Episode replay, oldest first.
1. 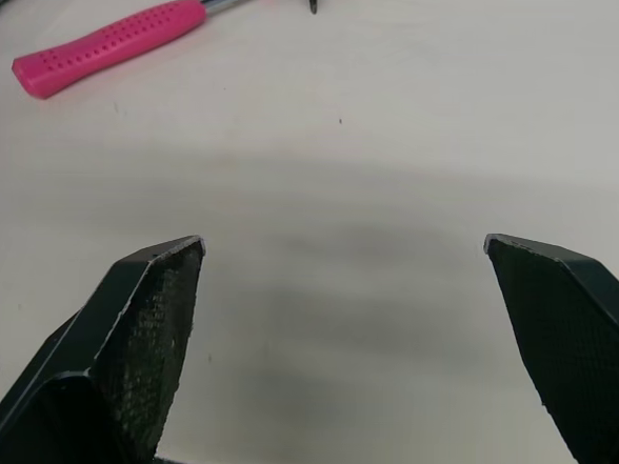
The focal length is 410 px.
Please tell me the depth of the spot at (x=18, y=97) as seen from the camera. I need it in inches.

7.8in

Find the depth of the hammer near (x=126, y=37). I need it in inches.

8.2in

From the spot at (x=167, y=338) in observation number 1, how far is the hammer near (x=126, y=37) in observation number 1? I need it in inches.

7.5in

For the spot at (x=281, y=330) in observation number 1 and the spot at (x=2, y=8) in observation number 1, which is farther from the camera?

The spot at (x=2, y=8) in observation number 1

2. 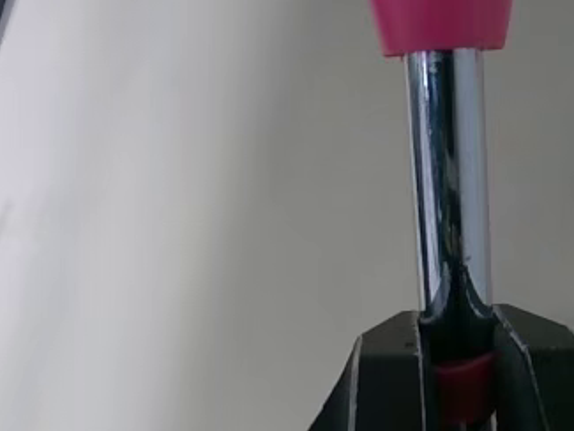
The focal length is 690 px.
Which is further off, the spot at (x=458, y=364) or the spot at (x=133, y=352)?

The spot at (x=133, y=352)

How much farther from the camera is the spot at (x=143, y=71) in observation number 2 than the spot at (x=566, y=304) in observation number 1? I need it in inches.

3.1in

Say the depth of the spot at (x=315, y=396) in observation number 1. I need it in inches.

4.6in

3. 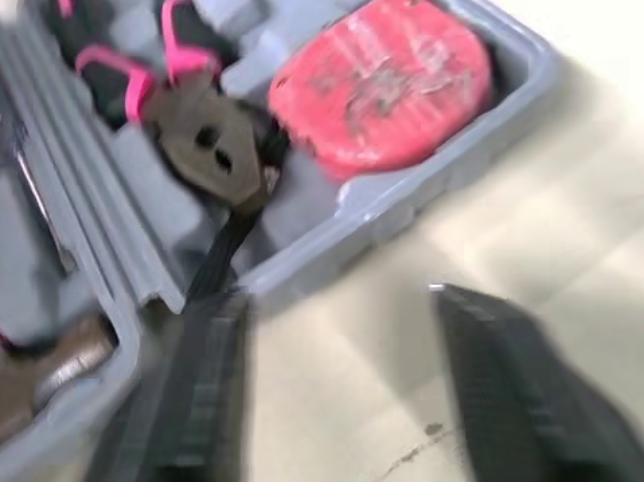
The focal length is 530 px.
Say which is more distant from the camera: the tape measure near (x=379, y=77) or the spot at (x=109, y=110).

The spot at (x=109, y=110)

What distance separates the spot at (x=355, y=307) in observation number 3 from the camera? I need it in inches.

5.2in

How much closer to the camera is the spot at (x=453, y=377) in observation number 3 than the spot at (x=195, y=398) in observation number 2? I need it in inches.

2.0in

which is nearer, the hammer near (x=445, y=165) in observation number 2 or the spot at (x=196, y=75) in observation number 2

The hammer near (x=445, y=165) in observation number 2

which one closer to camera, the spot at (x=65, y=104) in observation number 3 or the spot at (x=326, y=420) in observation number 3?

The spot at (x=326, y=420) in observation number 3

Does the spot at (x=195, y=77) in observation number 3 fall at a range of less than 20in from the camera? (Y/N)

Y

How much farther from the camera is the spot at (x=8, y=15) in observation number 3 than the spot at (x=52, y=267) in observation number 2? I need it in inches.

4.1in

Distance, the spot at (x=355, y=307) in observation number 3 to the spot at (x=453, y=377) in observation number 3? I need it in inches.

1.8in

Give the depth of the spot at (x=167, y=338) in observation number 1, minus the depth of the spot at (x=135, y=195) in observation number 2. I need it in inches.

-2.8in

